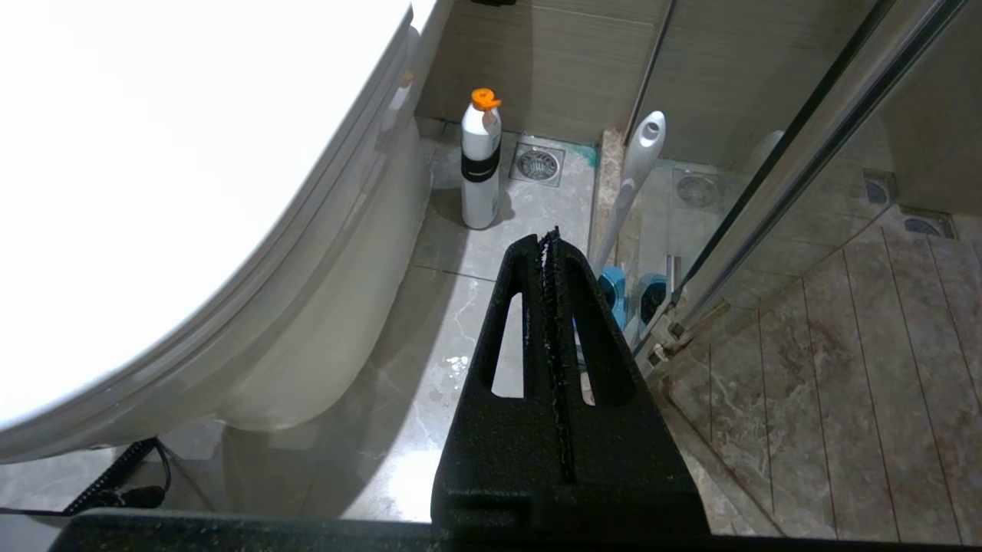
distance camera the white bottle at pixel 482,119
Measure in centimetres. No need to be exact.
70 centimetres
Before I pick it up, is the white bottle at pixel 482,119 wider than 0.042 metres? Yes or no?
yes
